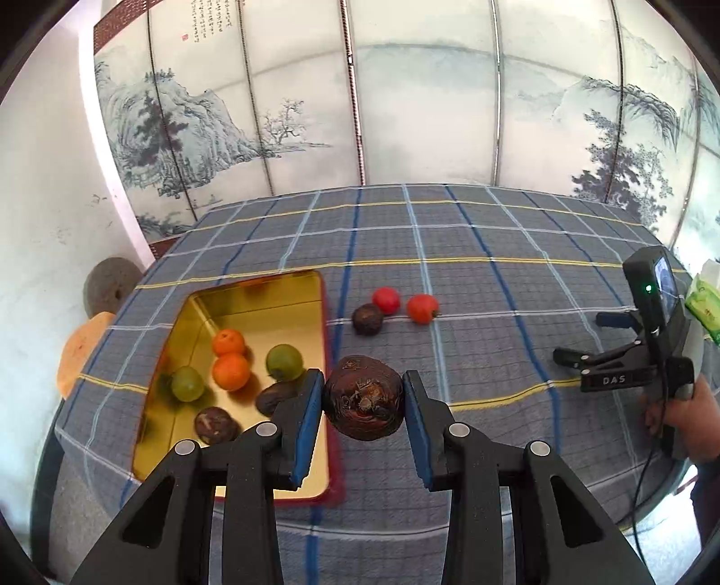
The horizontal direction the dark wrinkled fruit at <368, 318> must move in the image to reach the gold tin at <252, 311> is left.
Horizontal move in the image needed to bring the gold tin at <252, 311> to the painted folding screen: right.
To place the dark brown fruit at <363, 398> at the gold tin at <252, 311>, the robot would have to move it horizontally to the left in the image.
